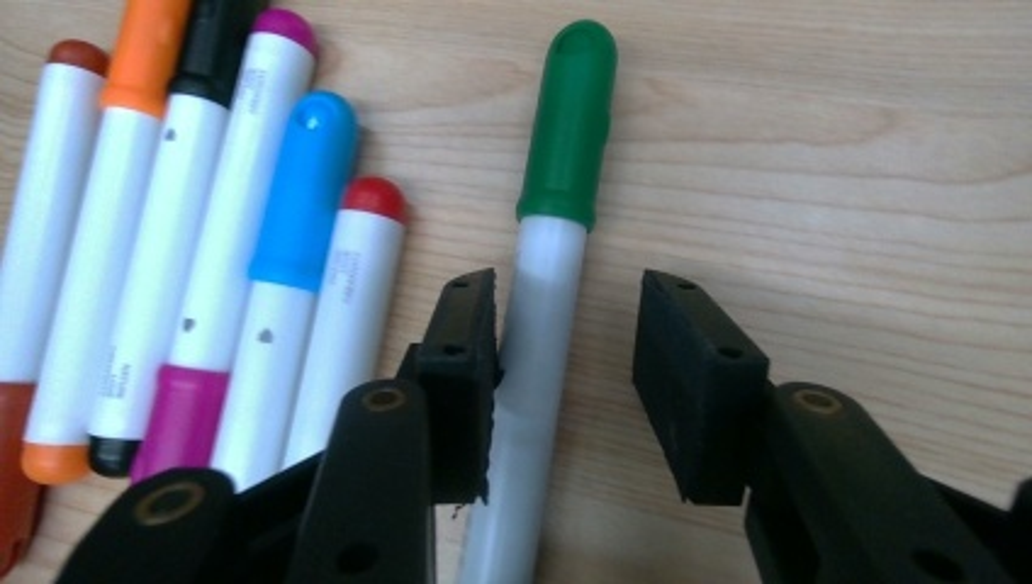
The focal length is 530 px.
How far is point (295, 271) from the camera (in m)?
0.115
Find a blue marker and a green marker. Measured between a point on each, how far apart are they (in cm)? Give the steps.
Blue marker: pixel (320, 139), depth ≈ 12.0 cm
Green marker: pixel (570, 125), depth ≈ 11.2 cm
Difference in the image plane ≈ 5.6 cm
Depth difference = 12.0 − 11.2 = 0.8 cm
Straight-line distance = √(difference in the image plane² + depth difference²) = √(5.6² + 0.8²) = 5.7 cm
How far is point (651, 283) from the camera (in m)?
0.091
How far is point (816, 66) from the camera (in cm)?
12.1
